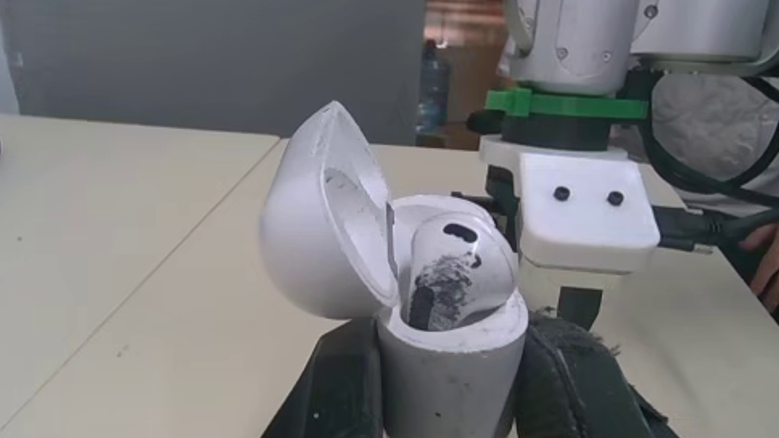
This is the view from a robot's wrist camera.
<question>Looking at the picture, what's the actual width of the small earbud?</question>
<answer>About 0.014 m</answer>
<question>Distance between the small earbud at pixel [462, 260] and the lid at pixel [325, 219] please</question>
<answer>About 0.019 m</answer>
